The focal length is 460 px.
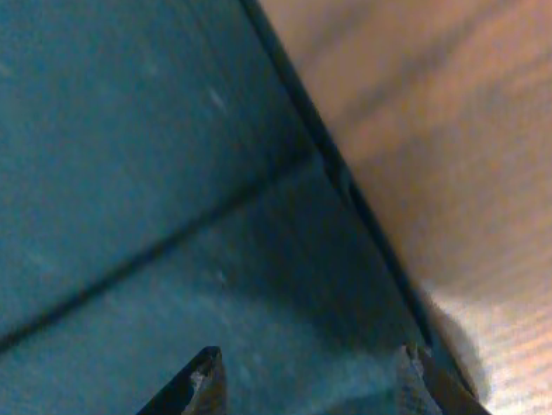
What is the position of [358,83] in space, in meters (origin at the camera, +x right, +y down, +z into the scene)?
(0.025, -0.037, 0.136)

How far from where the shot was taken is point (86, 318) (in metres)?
0.158

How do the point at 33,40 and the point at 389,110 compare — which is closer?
the point at 389,110

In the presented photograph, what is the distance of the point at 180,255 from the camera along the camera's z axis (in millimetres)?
150

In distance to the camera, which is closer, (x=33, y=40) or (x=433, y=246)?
(x=433, y=246)

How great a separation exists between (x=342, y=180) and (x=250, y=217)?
0.031m

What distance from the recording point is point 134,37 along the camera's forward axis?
151 millimetres

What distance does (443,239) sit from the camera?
0.132 m

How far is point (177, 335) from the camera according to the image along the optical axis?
0.151m

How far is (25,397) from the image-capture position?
6.45 inches

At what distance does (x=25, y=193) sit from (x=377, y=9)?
0.130 m

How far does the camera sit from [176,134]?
0.488ft

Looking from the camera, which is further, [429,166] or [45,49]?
[45,49]

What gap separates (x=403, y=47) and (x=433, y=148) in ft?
0.103

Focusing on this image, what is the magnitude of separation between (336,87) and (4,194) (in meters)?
0.119

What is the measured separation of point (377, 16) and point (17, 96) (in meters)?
0.122

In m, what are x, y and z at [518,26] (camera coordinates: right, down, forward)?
(0.070, -0.052, 0.126)

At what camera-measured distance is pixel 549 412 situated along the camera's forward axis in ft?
0.417

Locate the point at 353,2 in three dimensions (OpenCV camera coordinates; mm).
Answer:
(23, -62, 136)

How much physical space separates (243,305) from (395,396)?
55 millimetres

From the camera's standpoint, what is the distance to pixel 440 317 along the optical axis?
13.3cm
